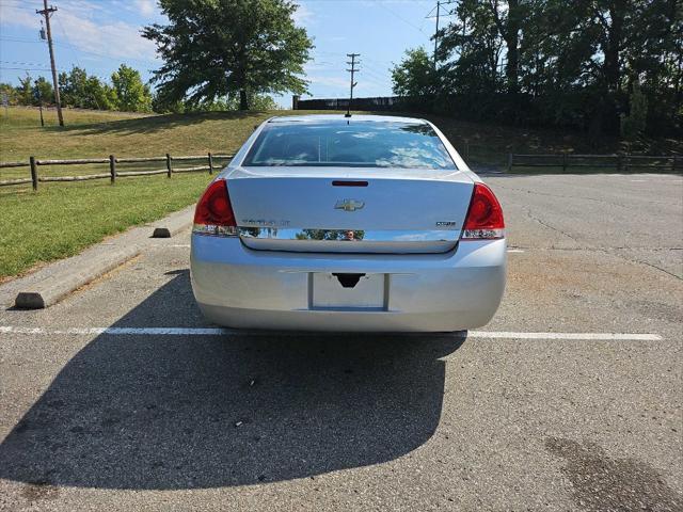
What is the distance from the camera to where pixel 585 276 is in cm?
534

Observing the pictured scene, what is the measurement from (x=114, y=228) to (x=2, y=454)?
217 inches

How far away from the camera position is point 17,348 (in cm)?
338

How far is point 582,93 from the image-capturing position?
3048cm

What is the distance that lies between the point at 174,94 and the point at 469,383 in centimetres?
4523

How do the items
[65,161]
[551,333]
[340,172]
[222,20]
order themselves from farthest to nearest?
1. [222,20]
2. [65,161]
3. [551,333]
4. [340,172]

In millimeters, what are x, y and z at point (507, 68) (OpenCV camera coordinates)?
(11999, -13542, 36156)

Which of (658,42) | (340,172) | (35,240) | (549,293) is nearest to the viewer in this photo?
(340,172)

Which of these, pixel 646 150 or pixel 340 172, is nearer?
pixel 340 172

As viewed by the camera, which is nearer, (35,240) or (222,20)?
(35,240)

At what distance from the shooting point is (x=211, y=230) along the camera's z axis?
278cm

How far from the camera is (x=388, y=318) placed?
2.63m

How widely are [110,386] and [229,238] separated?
3.72 feet

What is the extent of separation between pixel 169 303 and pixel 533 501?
3.26m

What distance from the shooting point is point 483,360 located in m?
3.35

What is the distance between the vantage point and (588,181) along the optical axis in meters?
17.4

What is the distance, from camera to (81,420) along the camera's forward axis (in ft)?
8.35

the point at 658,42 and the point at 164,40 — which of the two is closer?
the point at 658,42

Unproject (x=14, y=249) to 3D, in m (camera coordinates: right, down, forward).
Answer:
(-3.83, -0.08, 5.86)

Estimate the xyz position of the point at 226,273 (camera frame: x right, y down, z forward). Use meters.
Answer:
(-0.61, 0.09, 2.67)

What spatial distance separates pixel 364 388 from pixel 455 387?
0.54 m

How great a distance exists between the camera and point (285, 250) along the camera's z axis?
2.70m

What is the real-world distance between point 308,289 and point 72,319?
2363 millimetres
